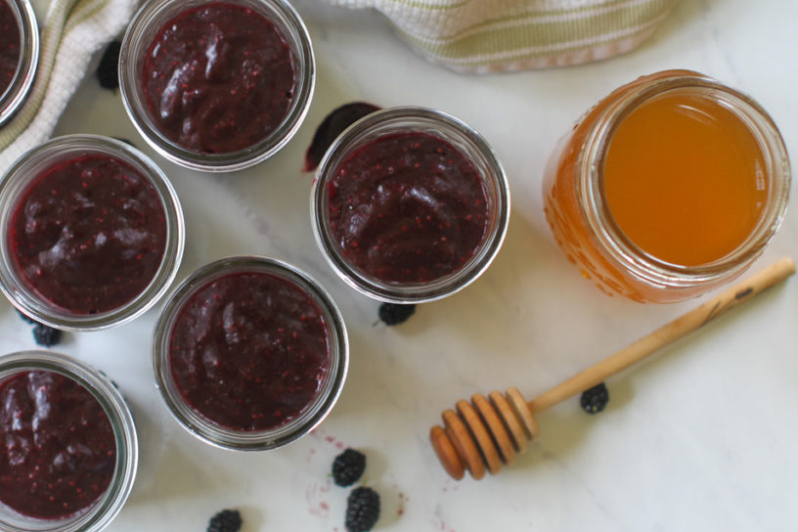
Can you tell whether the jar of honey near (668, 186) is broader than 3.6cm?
Yes.
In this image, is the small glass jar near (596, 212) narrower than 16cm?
Yes.
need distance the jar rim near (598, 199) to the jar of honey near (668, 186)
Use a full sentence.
Between the jar rim near (598, 199) and the jar of honey near (668, 186), the distance is 3.4cm.
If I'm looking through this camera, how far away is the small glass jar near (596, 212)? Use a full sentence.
The camera sees the small glass jar near (596, 212) at a depth of 33.8cm.
